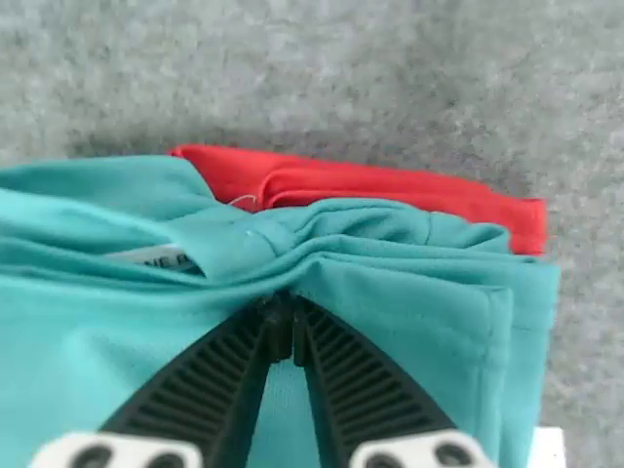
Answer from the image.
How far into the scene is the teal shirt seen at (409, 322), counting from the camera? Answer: Depth: 12.8 cm.
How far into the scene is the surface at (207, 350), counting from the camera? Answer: Depth: 10.3 cm.
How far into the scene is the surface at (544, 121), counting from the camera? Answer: Depth: 18.6 cm.
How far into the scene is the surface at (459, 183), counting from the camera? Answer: Depth: 16.4 cm.
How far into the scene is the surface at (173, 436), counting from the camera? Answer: Depth: 7.9 cm.
